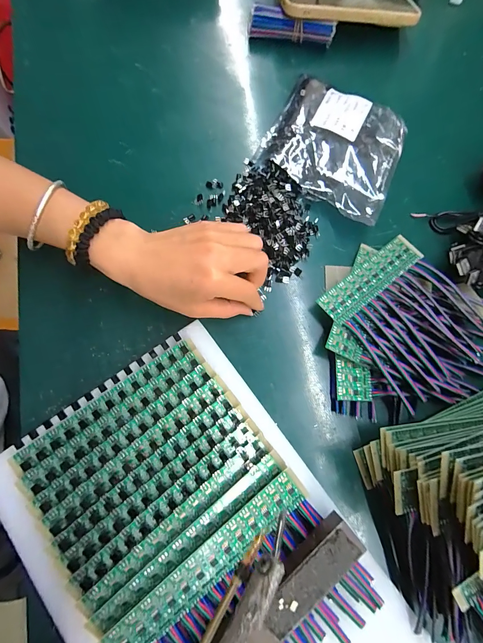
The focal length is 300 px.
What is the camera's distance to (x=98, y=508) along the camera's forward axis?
0.217m

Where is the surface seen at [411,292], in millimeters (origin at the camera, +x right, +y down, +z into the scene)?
(168, -29, 296)

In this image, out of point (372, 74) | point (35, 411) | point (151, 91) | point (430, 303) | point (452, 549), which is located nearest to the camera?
point (452, 549)

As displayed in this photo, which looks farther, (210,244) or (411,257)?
(411,257)

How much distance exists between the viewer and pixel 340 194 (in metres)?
0.311

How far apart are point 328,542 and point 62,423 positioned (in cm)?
21.9

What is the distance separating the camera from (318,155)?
0.314 m

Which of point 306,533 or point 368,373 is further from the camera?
point 368,373

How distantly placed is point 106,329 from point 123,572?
7.34 inches

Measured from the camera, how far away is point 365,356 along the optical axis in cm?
26.9

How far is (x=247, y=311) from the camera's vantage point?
279 millimetres

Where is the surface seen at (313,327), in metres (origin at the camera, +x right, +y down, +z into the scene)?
(0.070, 0.005, 0.294)

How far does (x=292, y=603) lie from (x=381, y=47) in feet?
1.968

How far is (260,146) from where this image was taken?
12.91 inches

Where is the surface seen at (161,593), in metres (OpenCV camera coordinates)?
(-0.053, 0.181, 0.200)

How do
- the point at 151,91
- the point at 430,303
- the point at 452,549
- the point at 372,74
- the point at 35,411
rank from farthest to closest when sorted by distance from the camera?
the point at 372,74 → the point at 151,91 → the point at 430,303 → the point at 35,411 → the point at 452,549

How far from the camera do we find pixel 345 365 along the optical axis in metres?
0.275

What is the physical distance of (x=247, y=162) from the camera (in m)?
0.333

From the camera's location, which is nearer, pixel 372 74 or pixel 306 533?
pixel 306 533

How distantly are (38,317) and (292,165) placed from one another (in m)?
0.285

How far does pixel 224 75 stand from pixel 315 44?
0.125 m

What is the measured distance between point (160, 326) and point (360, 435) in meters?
0.210

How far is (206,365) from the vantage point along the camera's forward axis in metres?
0.250
